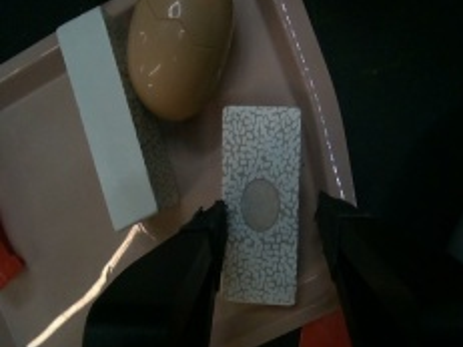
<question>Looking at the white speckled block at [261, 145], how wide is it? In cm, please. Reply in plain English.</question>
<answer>The white speckled block at [261, 145] is roughly 3.1 centimetres across.</answer>
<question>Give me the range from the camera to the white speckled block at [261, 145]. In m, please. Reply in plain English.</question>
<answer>The white speckled block at [261, 145] is at a depth of 0.139 metres.</answer>
